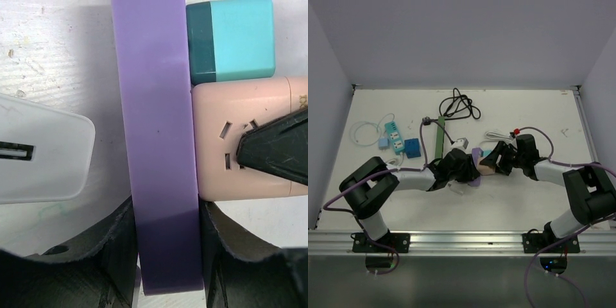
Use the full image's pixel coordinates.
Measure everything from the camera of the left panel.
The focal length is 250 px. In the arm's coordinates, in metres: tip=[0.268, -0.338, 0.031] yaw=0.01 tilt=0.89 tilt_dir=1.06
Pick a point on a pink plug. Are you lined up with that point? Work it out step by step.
Pink plug: at (239, 109)
Spot straight below the gripper: (154, 189)
Error right in the picture ≈ 0.007 m
Error up in the picture ≈ 0.049 m
Picture right, in the arm's axes = (cos(yaw), sin(yaw)) = (cos(0.01), sin(0.01)) = (1.000, 0.010)
Picture up, in the arm's axes = (-sin(yaw), cos(yaw)) = (-0.010, 1.000)
Move = error right × picture right + error up × picture up = 0.007 × (1.000, 0.010) + 0.049 × (-0.010, 1.000) = (0.007, 0.049) m
New position = tip + move = (0.268, -0.338) + (0.007, 0.049) = (0.275, -0.289) m
Distance to move = √(0.007² + 0.049²) = 0.049 m
Lined up (within 0.02 m)? 0.049 ≥ 0.02, so no
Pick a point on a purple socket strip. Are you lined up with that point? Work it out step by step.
Purple socket strip: at (155, 128)
Spot straight below the gripper: (154, 189)
Error right in the picture ≈ -0.022 m
Error up in the picture ≈ 0.040 m
Picture right, in the arm's axes = (cos(yaw), sin(yaw)) = (cos(0.01), sin(0.01)) = (1.000, 0.010)
Picture up, in the arm's axes = (-sin(yaw), cos(yaw)) = (-0.010, 1.000)
Move = error right × picture right + error up × picture up = -0.022 × (1.000, 0.010) + 0.040 × (-0.010, 1.000) = (-0.022, 0.040) m
New position = tip + move = (0.268, -0.338) + (-0.022, 0.040) = (0.246, -0.298) m
Distance to move = √((-0.022)² + 0.040²) = 0.046 m
Lined up (within 0.02 m)? 0.046 ≥ 0.02, so no
